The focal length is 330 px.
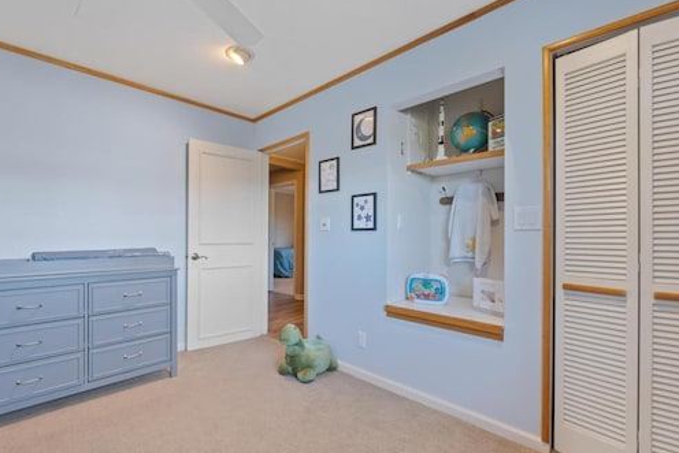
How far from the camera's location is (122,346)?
2234mm

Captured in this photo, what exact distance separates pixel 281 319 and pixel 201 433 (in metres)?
2.50

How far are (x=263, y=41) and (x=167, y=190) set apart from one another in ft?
5.38

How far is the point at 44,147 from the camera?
2.44m

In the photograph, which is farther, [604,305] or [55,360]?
[55,360]

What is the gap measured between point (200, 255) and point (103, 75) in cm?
169

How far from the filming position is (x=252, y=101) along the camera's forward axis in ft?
10.8

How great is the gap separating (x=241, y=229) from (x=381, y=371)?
6.66ft

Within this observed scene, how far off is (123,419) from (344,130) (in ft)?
8.23

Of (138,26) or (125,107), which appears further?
(125,107)

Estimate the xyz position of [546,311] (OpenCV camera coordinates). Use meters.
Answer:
(1.04, 0.43, 1.69)

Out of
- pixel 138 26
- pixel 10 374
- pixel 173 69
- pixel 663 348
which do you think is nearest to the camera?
pixel 663 348

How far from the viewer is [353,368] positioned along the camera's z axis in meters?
2.59

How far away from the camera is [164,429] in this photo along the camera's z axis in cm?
179

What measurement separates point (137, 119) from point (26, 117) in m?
0.74

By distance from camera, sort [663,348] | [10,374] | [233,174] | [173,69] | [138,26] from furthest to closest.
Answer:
[233,174]
[173,69]
[138,26]
[10,374]
[663,348]

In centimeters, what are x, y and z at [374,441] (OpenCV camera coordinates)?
(18, 116, 173)

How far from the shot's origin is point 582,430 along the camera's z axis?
5.19 ft

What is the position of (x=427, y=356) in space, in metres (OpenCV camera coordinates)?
(0.57, 0.86, 2.16)

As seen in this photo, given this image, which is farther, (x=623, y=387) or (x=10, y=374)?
(x=10, y=374)

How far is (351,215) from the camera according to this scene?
8.87ft

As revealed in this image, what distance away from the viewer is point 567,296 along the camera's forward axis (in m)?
1.67

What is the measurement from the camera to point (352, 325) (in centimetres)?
264
